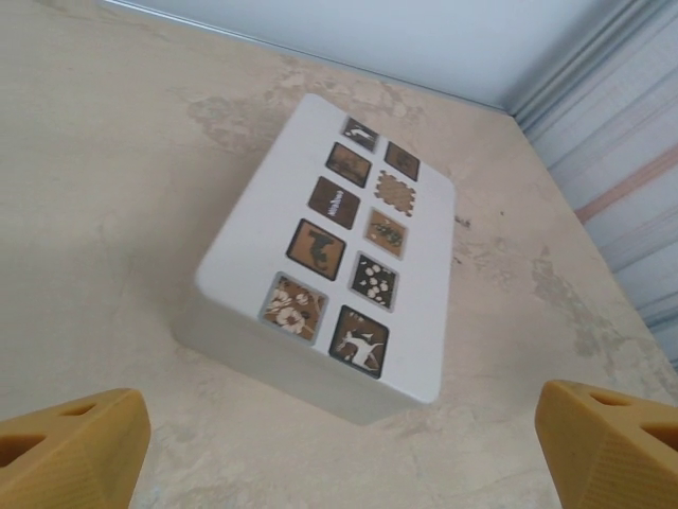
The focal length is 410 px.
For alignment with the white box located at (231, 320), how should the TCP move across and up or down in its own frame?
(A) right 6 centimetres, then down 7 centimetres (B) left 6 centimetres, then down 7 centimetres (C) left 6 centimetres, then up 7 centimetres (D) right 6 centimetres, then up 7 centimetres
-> B
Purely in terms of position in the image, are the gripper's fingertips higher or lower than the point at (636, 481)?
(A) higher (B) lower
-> A
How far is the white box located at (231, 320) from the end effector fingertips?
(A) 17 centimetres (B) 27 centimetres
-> A
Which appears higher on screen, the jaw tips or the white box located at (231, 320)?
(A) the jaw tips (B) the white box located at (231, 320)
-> B
